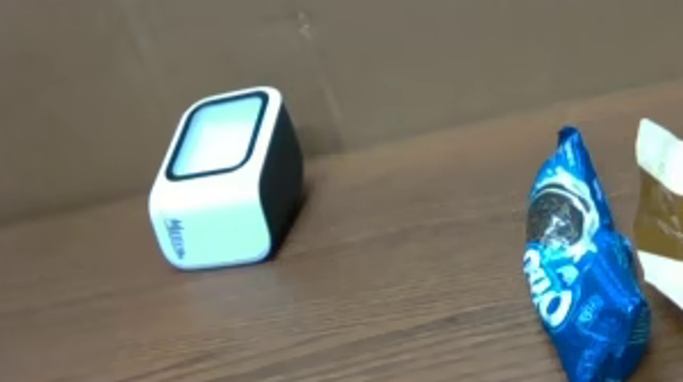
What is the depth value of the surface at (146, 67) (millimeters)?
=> 668 millimetres
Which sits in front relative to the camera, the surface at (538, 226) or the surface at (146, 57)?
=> the surface at (538, 226)
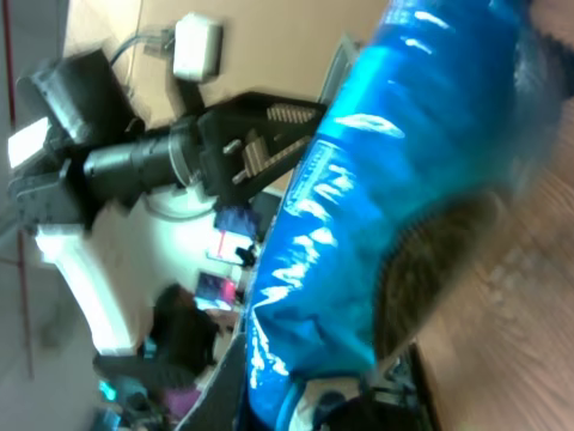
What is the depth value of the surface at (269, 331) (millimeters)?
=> 70 millimetres
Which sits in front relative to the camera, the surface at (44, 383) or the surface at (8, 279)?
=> the surface at (8, 279)
